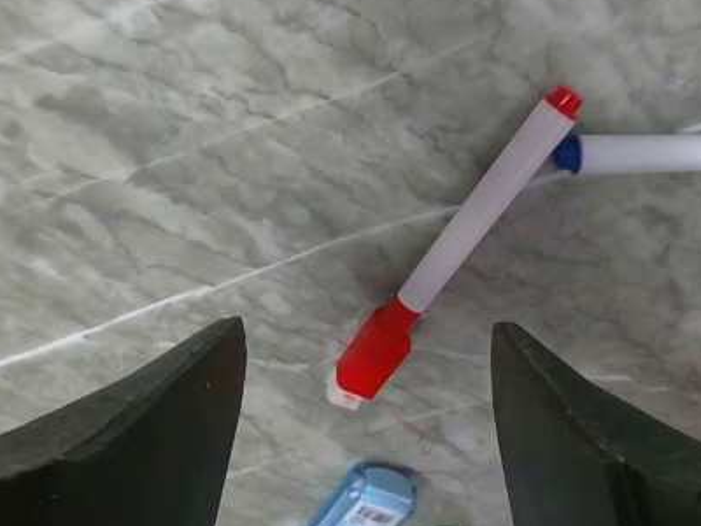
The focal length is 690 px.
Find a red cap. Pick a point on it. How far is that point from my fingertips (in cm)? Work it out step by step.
Where the fingertips would meet: at (363, 336), depth ≈ 14.9 cm
Red cap: at (377, 351), depth ≈ 19.7 cm
Ahead = object depth - fingertip depth = 19.7 - 14.9 = 4.8 cm
Right of the fingertips ≈ 0.2 cm
Down from the fingertips ≈ 1.0 cm
Distance = sqrt(ahead^2 + right^2 + down^2) = sqrt(4.8^2 + 0.2^2 + 1.0^2) = 4.9 cm
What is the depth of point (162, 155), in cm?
17.2
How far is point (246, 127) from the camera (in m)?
0.169
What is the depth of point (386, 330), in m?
0.195
